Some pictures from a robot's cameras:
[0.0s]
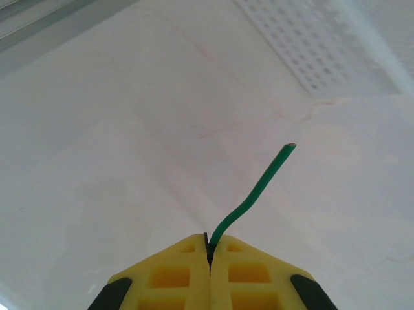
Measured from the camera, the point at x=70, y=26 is 19.0 cm away.
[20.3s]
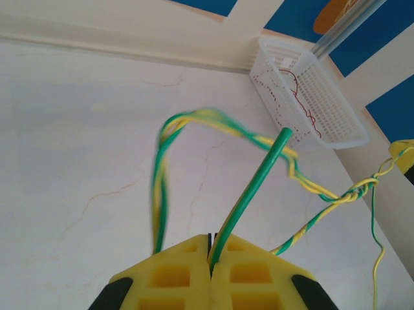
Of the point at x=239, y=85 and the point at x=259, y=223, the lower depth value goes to the point at x=259, y=223.
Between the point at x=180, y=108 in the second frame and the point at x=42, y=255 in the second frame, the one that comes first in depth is the point at x=42, y=255 in the second frame.
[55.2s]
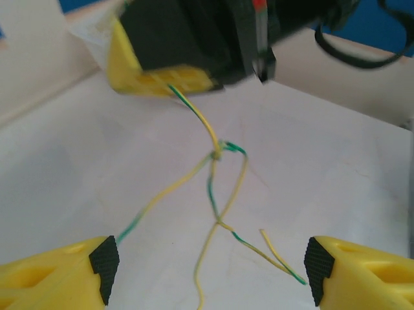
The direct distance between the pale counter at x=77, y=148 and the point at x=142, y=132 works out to 11.8 cm.
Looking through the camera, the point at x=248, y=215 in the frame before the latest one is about 48.3 cm away.
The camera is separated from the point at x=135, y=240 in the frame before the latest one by 36.2 cm.
